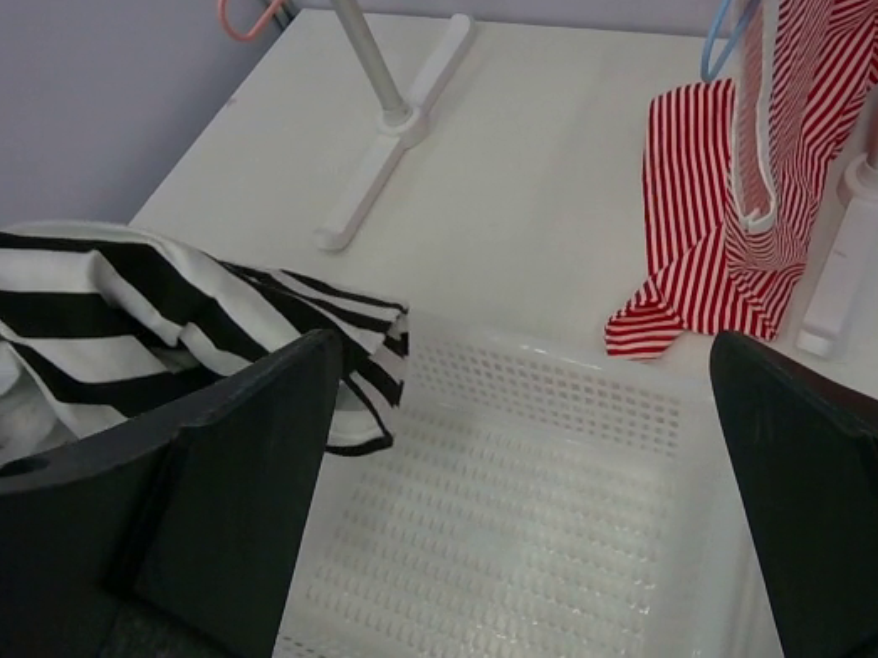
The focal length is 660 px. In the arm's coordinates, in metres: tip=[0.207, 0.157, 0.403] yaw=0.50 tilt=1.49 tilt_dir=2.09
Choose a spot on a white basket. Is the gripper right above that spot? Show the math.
White basket: pixel (548, 511)
Going straight down, the gripper lands at: (660, 600)
Offset right in the image ≈ -0.078 m
Offset up in the image ≈ 0.065 m
Image right, in the arm's axes = (cos(yaw), sin(yaw)) = (cos(0.50), sin(0.50)) = (0.878, 0.479)
Image up, in the arm's axes = (-sin(yaw), cos(yaw)) = (-0.479, 0.878)
Move = offset right × image right + offset up × image up = -0.078 × (0.878, 0.479) + 0.065 × (-0.479, 0.878) = (-0.100, 0.020) m
New position = tip + move = (0.207, 0.157) + (-0.100, 0.020) = (0.107, 0.177) m
Length of the move = √((-0.100)² + 0.020²) = 0.102 m
Lined up (within 0.02 m)? 0.102 ≥ 0.02, so no
